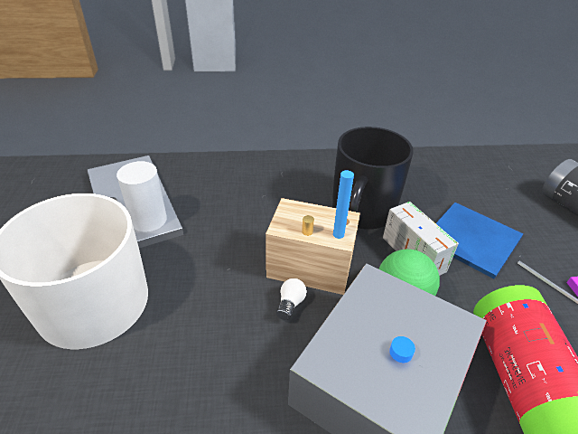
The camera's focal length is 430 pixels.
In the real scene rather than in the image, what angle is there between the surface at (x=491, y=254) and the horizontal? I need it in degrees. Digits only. 0
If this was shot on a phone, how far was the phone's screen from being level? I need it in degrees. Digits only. 48
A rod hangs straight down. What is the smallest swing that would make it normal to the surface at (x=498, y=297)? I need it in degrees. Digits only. 40
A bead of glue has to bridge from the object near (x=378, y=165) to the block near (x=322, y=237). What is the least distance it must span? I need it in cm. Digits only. 0.5
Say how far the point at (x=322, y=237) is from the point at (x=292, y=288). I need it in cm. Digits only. 5.6
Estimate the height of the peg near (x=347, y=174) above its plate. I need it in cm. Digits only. 6.9
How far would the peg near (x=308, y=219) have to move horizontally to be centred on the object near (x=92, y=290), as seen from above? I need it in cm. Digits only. 20.7
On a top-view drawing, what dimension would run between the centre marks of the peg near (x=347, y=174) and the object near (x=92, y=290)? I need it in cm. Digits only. 23.5
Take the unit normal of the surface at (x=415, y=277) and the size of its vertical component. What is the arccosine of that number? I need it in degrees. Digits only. 36
